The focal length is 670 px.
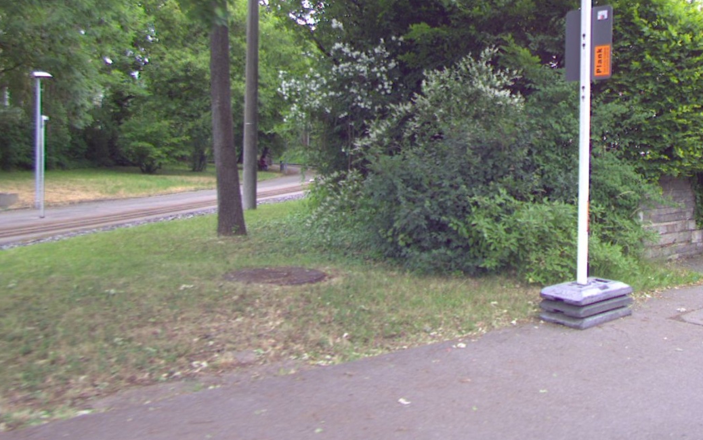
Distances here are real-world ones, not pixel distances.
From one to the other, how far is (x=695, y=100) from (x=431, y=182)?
354cm

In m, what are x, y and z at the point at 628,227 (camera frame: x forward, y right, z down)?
(7.48, 3.16, 0.09)

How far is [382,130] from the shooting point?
10373mm

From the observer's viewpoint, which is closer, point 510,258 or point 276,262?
point 510,258

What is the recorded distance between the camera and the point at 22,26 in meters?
21.8

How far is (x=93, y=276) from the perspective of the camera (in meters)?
6.89

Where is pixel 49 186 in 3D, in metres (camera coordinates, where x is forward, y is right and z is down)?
(24.72, -10.64, -1.20)

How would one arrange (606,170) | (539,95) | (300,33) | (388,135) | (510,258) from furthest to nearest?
(300,33) > (388,135) > (539,95) > (606,170) > (510,258)

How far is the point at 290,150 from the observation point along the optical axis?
475 inches

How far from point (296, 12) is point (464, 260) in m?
6.92

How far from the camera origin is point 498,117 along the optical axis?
25.2 feet

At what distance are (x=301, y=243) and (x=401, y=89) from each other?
137 inches

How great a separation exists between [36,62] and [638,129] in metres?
21.4

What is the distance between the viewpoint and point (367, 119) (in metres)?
10.2

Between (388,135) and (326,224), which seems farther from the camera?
(326,224)

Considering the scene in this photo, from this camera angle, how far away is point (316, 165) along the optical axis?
12421mm

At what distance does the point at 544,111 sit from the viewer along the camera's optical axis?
7.97m

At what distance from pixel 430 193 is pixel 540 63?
2.10 metres

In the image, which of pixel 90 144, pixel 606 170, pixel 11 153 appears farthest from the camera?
pixel 90 144

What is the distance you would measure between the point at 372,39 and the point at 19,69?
20.0 m

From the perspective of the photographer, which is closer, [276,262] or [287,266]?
[287,266]

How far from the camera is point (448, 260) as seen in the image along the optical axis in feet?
24.1

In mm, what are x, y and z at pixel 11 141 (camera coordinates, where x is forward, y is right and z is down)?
(29621, -14390, -3283)
